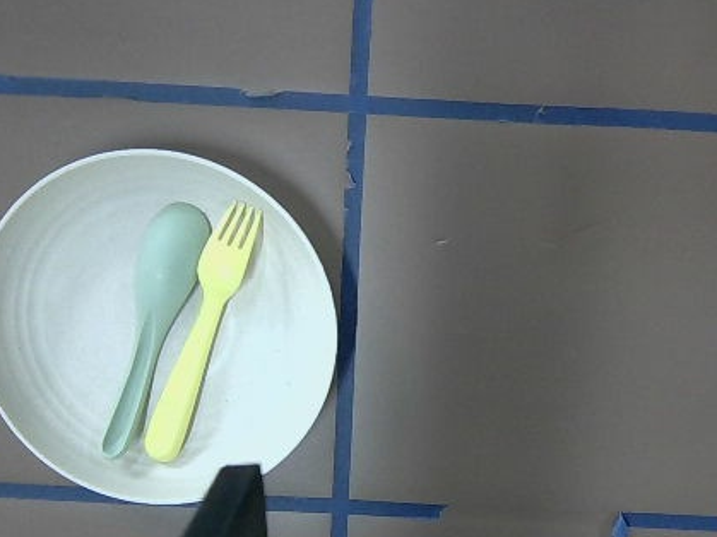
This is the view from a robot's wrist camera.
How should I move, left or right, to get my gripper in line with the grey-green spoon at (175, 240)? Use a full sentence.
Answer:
To line up with the grey-green spoon at (175, 240), the gripper must shift left.
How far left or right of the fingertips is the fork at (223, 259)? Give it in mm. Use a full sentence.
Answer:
The sideways correction needed to align the end effector with the fork at (223, 259) is 139 millimeters to the left.
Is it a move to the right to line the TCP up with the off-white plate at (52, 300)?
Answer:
no
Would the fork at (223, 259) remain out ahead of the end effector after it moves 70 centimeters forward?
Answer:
no
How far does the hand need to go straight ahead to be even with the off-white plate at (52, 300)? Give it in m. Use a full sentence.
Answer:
Looking down the gripper's axis, the fingertips are behind the off-white plate at (52, 300) by 0.292 meters.
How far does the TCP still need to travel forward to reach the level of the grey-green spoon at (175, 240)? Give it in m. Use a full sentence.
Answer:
For the fingertips to be even with the grey-green spoon at (175, 240), the arm must advance 0.285 meters.
